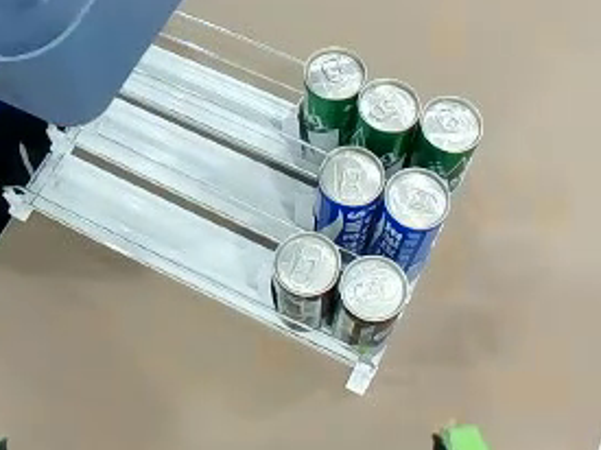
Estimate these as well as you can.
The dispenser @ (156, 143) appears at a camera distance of 0.762 metres.
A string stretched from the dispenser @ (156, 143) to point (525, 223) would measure 0.369 metres.
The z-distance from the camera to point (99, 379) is 0.679 metres.
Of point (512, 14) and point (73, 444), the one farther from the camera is point (512, 14).
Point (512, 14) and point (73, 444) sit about 0.638 metres from each other.
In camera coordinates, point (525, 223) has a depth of 0.746 metres.
